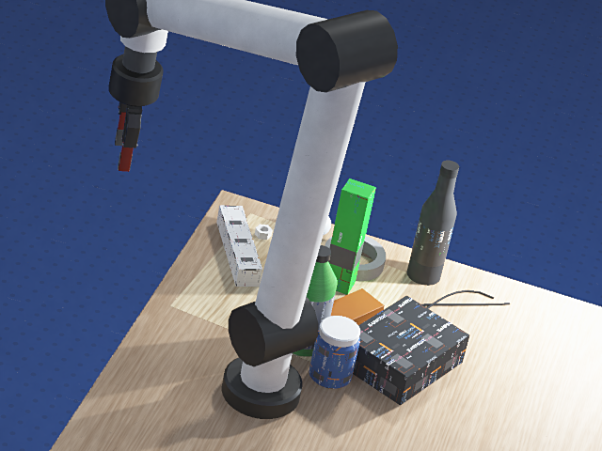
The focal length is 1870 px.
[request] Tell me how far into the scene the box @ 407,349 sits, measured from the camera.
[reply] 2.98 metres
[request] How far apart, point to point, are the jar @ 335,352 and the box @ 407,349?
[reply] 0.13 metres
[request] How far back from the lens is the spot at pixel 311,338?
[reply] 2.84 metres
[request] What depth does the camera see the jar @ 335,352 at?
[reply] 2.91 metres
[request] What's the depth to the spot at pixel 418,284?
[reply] 3.23 metres
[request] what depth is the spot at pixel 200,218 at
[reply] 4.69 metres
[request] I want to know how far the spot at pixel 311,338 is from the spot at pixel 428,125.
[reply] 2.45 metres
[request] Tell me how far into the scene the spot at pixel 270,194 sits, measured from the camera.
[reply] 4.83 metres
